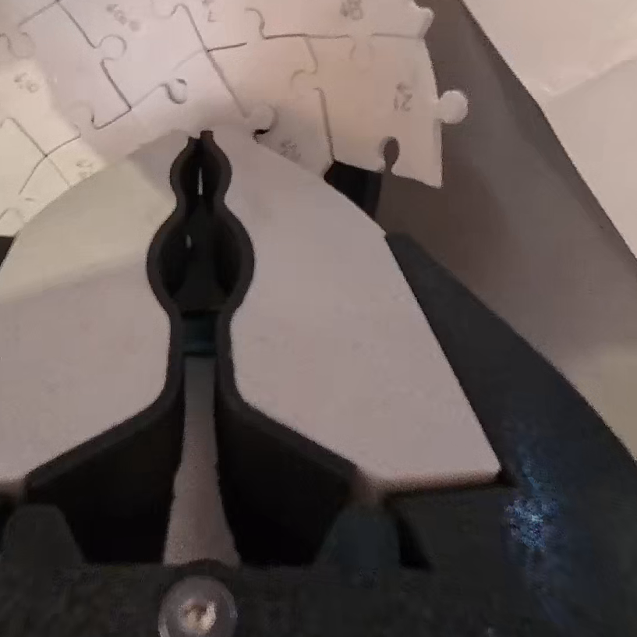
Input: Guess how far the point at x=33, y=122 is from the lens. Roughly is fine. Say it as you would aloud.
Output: Thirteen centimetres
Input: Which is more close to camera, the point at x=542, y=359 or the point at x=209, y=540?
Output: The point at x=542, y=359
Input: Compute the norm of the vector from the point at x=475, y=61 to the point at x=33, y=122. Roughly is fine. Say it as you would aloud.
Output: Ten centimetres
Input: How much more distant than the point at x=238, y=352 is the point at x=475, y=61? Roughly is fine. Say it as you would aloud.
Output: Six centimetres
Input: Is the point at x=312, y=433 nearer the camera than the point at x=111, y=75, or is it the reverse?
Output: The point at x=312, y=433
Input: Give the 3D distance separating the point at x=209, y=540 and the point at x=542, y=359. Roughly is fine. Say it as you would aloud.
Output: Ten centimetres
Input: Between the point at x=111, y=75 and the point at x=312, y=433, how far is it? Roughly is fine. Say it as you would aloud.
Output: Ten centimetres
